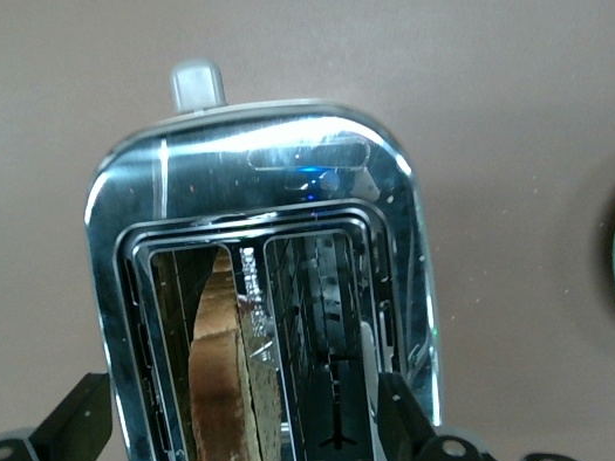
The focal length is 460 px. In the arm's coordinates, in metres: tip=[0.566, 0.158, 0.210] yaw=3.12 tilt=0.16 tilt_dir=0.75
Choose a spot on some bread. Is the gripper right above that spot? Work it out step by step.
Bread: at (236, 456)
Spot straight below the gripper: (250, 366)
Gap right in the picture ≈ -0.003 m
Gap up in the picture ≈ -0.026 m
Picture right, in the arm's axes = (cos(yaw), sin(yaw)) = (cos(3.12), sin(3.12)) = (-1.000, 0.022)
Picture up, in the arm's axes = (-sin(yaw), cos(yaw)) = (-0.022, -1.000)
Move = gap right × picture right + gap up × picture up = -0.003 × (-1.000, 0.022) + (-0.026) × (-0.022, -1.000) = (0.004, 0.026) m
New position = tip + move = (0.566, 0.158) + (0.004, 0.026) = (0.570, 0.184) m
Distance to move = √(0.004² + 0.026²) = 0.026 m
Lined up (within 0.02 m)? 0.026 ≥ 0.02, so no
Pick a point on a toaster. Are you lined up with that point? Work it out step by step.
Toaster: at (300, 188)
Spot straight below the gripper: (250, 366)
Gap right in the picture ≈ 0.018 m
Gap up in the picture ≈ 0.064 m
Picture right, in the arm's axes = (cos(yaw), sin(yaw)) = (cos(3.12), sin(3.12)) = (-1.000, 0.022)
Picture up, in the arm's axes = (-sin(yaw), cos(yaw)) = (-0.022, -1.000)
Move = gap right × picture right + gap up × picture up = 0.018 × (-1.000, 0.022) + 0.064 × (-0.022, -1.000) = (-0.019, -0.064) m
New position = tip + move = (0.566, 0.158) + (-0.019, -0.064) = (0.547, 0.094) m
Distance to move = √((-0.019)² + (-0.064)²) = 0.067 m
Lined up (within 0.02 m)? 0.067 ≥ 0.02, so no
